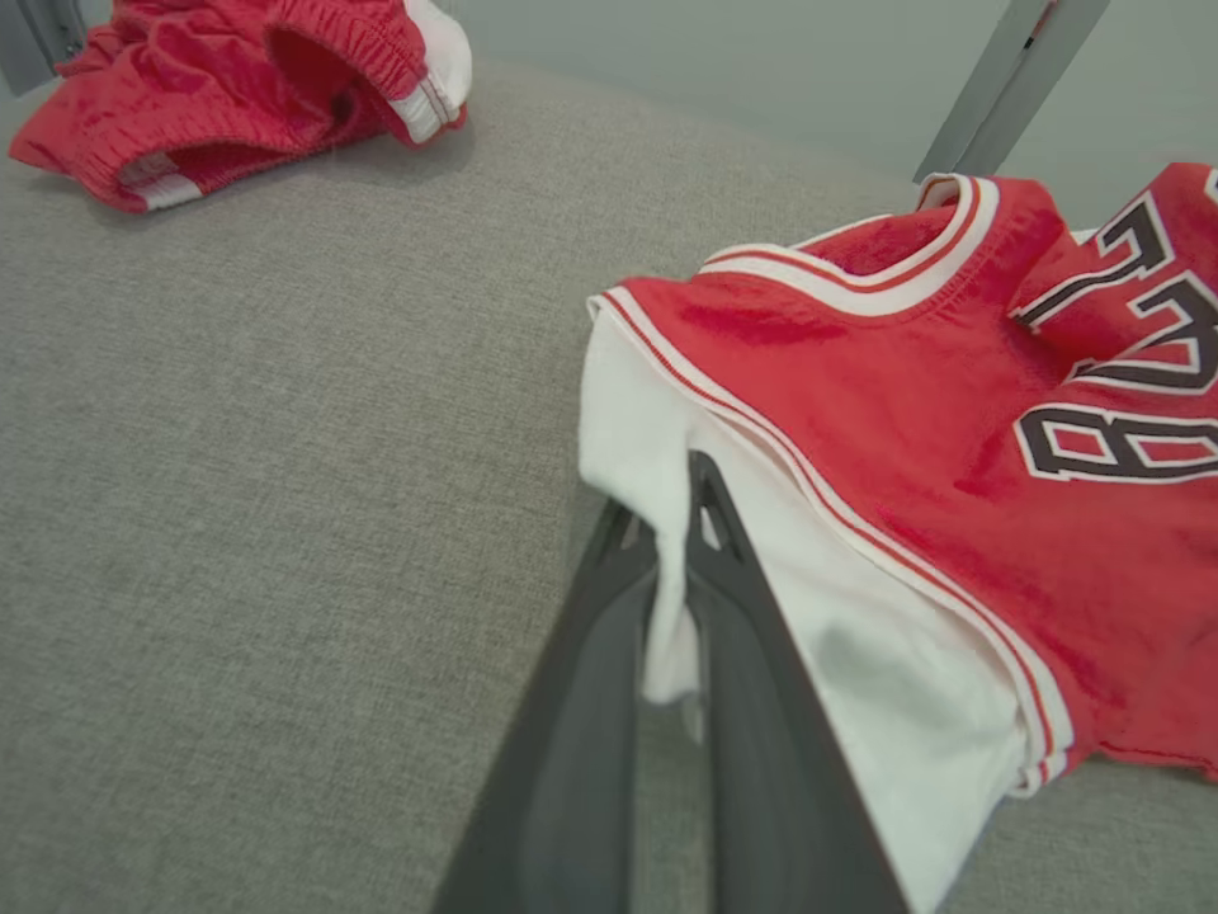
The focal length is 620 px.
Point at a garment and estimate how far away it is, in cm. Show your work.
Pixel: (220, 86)
Edges: (42, 105), (463, 105)
Apparent size = 463 - 42 = 421 px
Actual size ≈ 14.4 cm
Distance from the camera = focal length × actual size / apparent size = 620 × 14.4 / 421 = 21.2 cm
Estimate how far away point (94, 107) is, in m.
0.19
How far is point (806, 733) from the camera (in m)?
0.06
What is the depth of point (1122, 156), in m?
0.59
